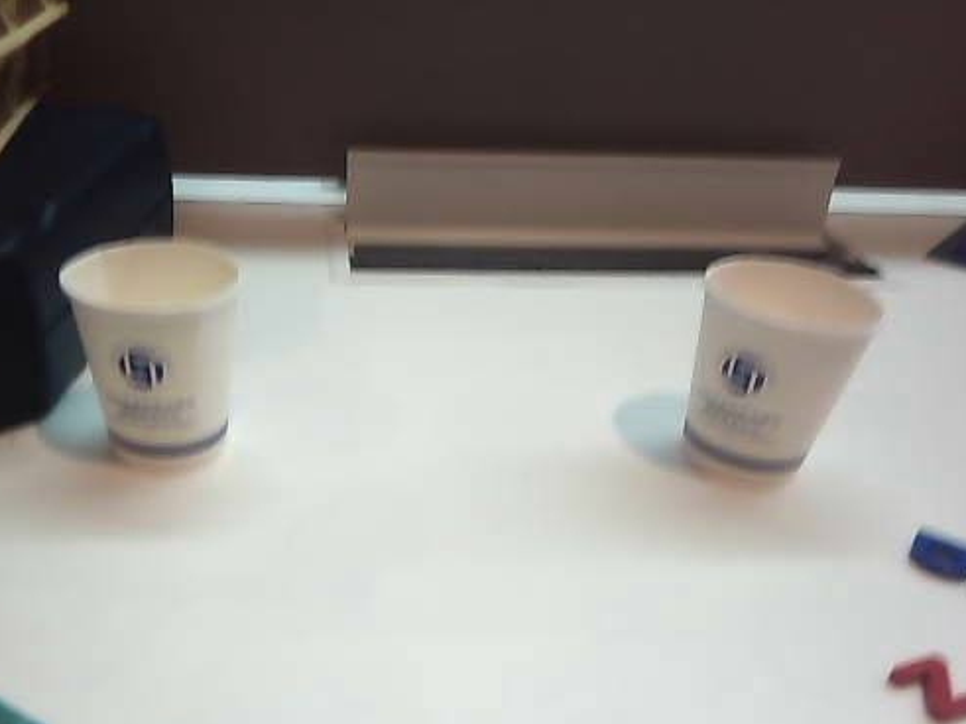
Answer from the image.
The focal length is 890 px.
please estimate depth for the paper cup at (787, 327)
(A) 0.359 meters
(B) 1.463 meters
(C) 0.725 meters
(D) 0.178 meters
(A) 0.359 meters
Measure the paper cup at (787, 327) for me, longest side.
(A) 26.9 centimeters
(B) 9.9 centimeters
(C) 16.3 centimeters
(B) 9.9 centimeters
